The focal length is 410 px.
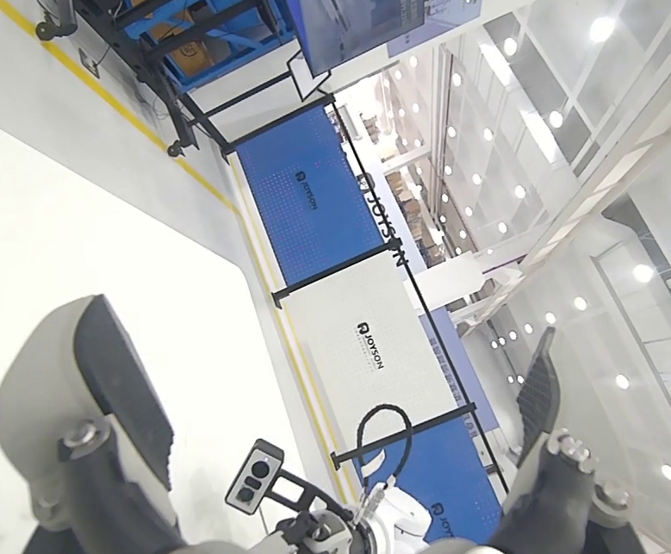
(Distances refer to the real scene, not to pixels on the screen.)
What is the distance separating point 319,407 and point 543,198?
5497 millimetres

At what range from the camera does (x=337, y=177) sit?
3.49 meters

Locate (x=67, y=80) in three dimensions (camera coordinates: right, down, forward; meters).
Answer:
(-1.148, -0.841, 1.797)

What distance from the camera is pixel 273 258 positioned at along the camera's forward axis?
11.405 ft

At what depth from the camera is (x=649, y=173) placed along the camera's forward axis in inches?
230.36

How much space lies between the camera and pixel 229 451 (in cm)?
49.8

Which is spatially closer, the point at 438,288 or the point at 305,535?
the point at 305,535

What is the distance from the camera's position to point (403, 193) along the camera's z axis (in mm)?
7691

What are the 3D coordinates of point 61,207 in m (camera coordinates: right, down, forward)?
(-0.256, -0.065, 0.388)

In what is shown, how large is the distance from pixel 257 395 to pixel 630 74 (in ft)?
21.74

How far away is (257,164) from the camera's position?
364.2cm

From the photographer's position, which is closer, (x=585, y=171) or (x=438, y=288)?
(x=585, y=171)

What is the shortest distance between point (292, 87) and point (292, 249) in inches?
50.15

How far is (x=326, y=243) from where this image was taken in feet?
11.19

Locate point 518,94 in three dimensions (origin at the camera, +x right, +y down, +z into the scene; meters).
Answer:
(2.881, -2.880, 6.577)

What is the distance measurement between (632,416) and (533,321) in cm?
235.4

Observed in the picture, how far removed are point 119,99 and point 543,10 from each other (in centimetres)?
612.7

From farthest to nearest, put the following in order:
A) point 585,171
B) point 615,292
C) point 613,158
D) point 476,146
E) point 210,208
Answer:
point 476,146
point 615,292
point 585,171
point 613,158
point 210,208

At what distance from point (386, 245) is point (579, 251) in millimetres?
5423

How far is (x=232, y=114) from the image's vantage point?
3.41 m

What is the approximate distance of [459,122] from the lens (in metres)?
7.49

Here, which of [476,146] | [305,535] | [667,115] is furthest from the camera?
[476,146]

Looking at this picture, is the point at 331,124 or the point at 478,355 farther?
the point at 478,355
